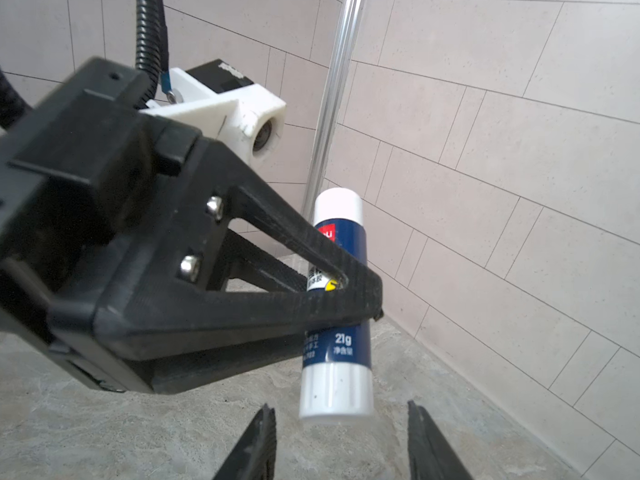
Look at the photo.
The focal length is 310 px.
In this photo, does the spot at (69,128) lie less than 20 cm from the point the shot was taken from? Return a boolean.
true
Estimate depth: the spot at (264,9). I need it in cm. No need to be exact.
60 cm
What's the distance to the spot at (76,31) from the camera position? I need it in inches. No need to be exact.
18 in
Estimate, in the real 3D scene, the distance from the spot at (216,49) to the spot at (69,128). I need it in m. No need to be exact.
0.60 m
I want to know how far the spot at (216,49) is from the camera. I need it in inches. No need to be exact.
23 in
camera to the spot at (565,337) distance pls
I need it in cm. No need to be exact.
46 cm
